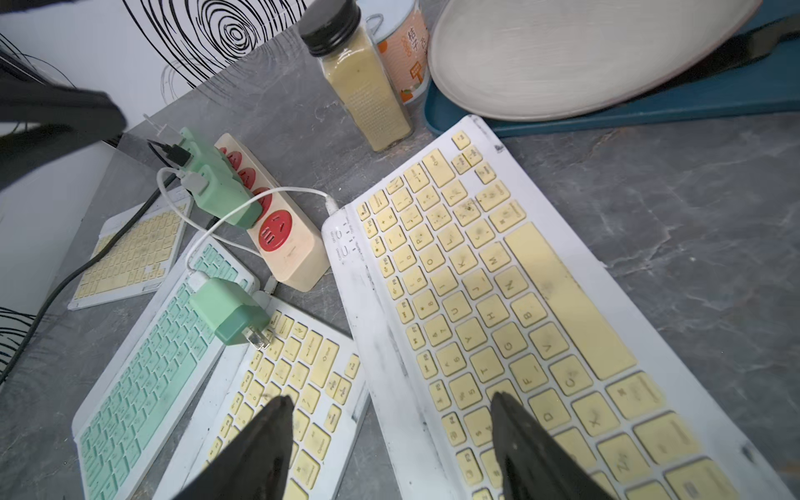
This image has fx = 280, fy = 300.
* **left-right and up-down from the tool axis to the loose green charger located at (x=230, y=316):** left by 11.8cm, down by 4.3cm
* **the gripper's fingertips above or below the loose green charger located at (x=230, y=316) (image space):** below
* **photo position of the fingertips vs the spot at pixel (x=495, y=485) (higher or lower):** higher
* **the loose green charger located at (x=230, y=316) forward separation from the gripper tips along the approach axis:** 9.7cm
